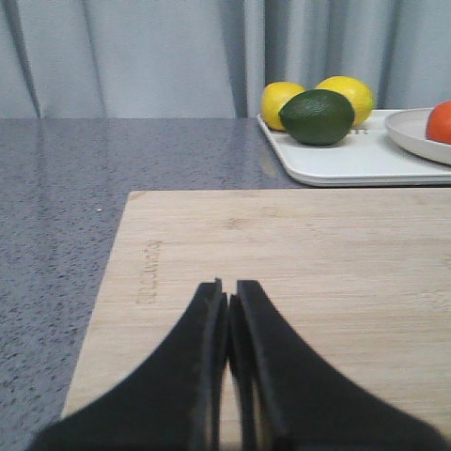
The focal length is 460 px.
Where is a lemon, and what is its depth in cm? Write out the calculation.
Location: (360, 94)
Endpoints: (332, 77), (369, 114)
Apparent size = sqrt((369 - 332)^2 + (114 - 77)^2) = 52 px
Actual size: about 7.0 cm
Distance from the camera = focal length * actual size / apparent size = 460 * 7.0 / 52 = 61.9 cm
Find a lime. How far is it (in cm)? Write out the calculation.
Location: (318, 116)
Endpoints: (280, 117), (353, 117)
Apparent size = 353 - 280 = 73 px
Actual size: about 8.3 cm
Distance from the camera = focal length * actual size / apparent size = 460 * 8.3 / 73 = 52.3 cm
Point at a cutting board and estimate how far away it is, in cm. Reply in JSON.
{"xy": [401, 282], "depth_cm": 26.4}
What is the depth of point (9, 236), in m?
0.340
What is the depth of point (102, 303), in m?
0.241
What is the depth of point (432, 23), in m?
0.674
